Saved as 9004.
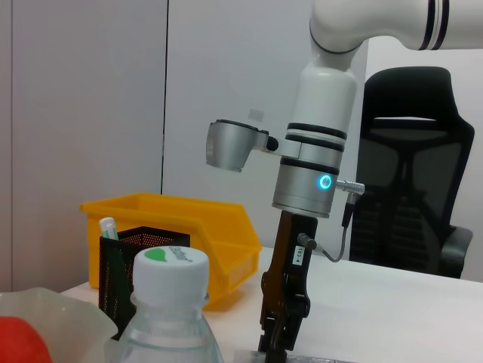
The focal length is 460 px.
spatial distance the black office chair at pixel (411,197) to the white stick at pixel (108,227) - 142.1 centimetres
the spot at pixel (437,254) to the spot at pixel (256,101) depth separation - 67.8 centimetres
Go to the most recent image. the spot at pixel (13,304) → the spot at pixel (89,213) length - 17.4 centimetres
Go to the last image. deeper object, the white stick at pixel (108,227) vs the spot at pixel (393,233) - the spot at pixel (393,233)
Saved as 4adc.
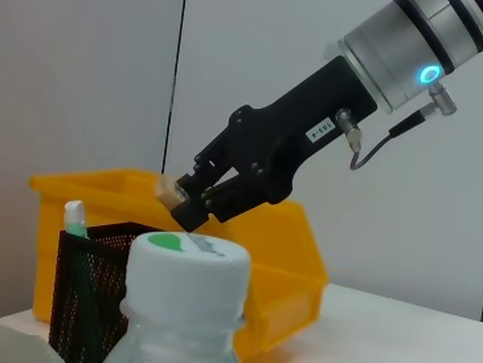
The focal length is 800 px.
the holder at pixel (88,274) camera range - 49.8 centimetres
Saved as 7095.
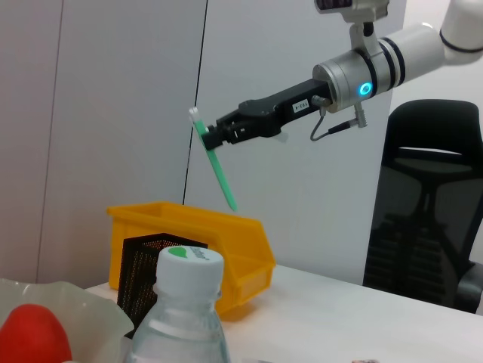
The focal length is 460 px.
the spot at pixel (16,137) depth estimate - 57.7 centimetres
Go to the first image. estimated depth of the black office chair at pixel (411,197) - 168.3 centimetres
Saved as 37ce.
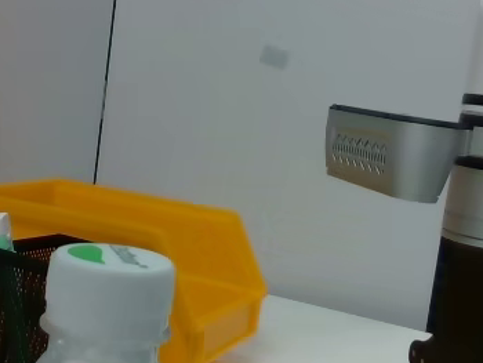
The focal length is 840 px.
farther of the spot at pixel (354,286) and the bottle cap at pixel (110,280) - the spot at pixel (354,286)
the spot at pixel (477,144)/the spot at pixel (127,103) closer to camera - the spot at pixel (477,144)
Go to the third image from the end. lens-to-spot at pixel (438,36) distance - 48.3 centimetres
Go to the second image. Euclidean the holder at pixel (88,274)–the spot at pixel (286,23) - 51.4 centimetres
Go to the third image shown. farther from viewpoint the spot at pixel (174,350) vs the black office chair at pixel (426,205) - the black office chair at pixel (426,205)
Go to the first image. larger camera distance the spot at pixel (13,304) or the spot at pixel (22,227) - the spot at pixel (22,227)
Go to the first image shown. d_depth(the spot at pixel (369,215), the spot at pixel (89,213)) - 114.6 centimetres
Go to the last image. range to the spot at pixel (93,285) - 19.6 centimetres
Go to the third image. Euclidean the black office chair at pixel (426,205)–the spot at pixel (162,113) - 121.7 centimetres
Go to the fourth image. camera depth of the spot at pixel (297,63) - 91.5 centimetres
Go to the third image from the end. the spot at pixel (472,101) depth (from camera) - 87.3 centimetres
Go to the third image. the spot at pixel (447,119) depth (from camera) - 168.5 centimetres
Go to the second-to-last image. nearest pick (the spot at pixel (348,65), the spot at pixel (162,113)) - the spot at pixel (348,65)
